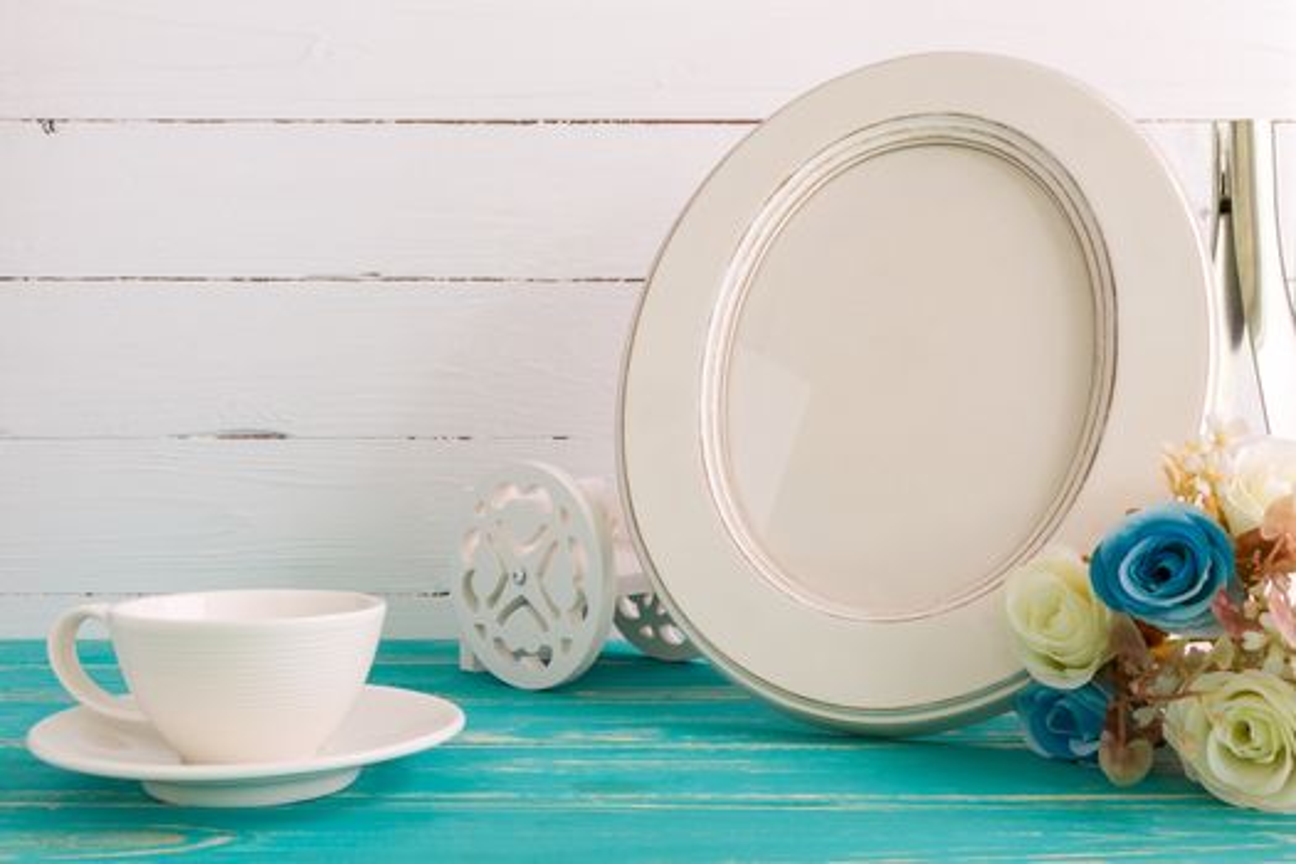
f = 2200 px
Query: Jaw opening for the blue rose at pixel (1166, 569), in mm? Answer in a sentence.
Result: The true width of the blue rose at pixel (1166, 569) is 48 mm.
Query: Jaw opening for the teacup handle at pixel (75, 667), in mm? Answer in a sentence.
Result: The true width of the teacup handle at pixel (75, 667) is 25 mm.
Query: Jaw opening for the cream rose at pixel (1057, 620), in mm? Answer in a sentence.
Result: The true width of the cream rose at pixel (1057, 620) is 46 mm.
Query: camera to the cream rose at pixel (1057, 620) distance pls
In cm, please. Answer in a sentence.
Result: Seen from the camera, the cream rose at pixel (1057, 620) lies at a depth of 74.7 cm.
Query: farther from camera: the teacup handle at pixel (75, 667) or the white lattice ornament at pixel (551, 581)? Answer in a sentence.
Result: Of the two, the teacup handle at pixel (75, 667) and the white lattice ornament at pixel (551, 581), the farther is the white lattice ornament.
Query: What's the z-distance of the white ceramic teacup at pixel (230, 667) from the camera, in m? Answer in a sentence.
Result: The camera is separated from the white ceramic teacup at pixel (230, 667) by 0.711 m.
